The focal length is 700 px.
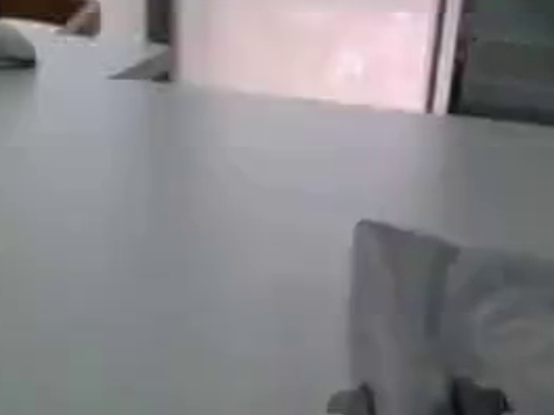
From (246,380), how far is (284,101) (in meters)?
0.421

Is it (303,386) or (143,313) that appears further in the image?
(143,313)

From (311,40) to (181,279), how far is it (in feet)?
4.952

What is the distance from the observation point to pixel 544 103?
3.569 ft

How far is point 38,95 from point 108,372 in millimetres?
401

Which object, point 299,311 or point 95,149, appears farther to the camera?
point 95,149

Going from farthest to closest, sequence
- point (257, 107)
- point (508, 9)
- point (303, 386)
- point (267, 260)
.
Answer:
1. point (508, 9)
2. point (257, 107)
3. point (267, 260)
4. point (303, 386)

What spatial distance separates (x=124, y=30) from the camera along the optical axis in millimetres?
1862

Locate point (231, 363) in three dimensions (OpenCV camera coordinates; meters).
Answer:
(-0.015, 0.056, 0.250)

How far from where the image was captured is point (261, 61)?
179.7cm

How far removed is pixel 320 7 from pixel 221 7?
0.816 ft

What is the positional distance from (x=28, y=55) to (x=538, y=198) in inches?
19.59

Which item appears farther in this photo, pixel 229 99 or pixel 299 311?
pixel 229 99

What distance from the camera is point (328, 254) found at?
0.337 meters

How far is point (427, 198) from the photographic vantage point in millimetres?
418

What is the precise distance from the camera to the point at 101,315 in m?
0.279

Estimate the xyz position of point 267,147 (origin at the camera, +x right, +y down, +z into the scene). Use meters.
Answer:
(-0.005, -0.042, 0.495)

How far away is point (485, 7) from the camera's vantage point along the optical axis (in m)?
1.417

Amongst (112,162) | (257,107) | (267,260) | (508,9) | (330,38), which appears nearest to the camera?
(267,260)

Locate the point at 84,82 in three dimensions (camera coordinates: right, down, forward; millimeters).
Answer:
(-167, -110, 651)

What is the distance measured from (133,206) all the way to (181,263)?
73 millimetres

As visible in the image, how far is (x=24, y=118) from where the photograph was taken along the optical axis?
532 mm

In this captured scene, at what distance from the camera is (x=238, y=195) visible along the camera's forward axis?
15.94 inches
